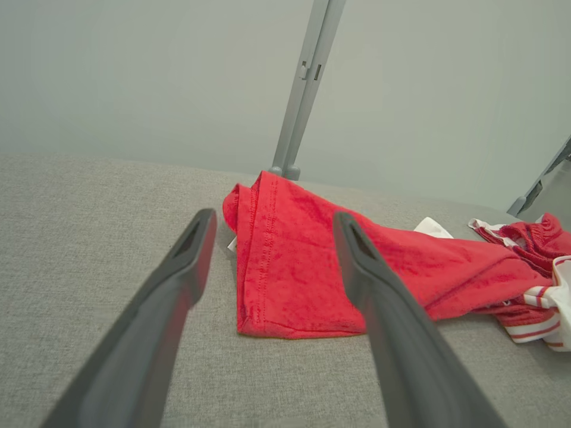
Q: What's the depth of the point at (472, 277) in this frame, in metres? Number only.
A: 0.260
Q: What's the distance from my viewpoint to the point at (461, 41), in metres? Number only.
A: 0.688
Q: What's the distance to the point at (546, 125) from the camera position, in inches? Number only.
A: 36.3
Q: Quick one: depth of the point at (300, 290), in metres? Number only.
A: 0.230
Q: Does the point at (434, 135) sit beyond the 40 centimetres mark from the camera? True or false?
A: True.
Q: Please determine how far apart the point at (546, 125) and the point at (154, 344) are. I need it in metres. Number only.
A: 1.242
